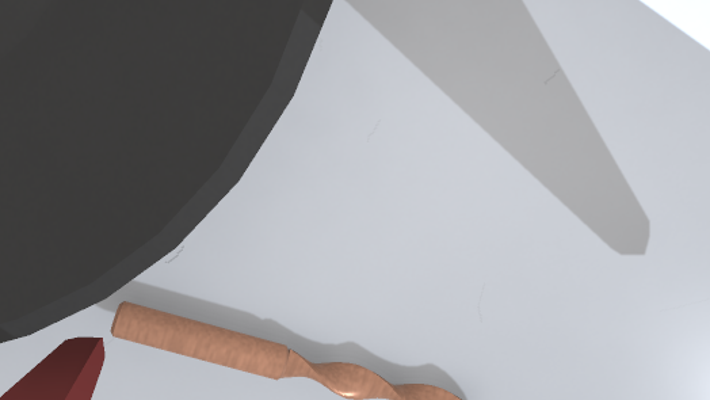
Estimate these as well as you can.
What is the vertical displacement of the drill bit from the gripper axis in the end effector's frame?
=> 0.7 cm down
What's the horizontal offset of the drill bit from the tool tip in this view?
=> 2.2 cm to the left
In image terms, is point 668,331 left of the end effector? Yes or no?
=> no
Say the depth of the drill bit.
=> 11.3 cm
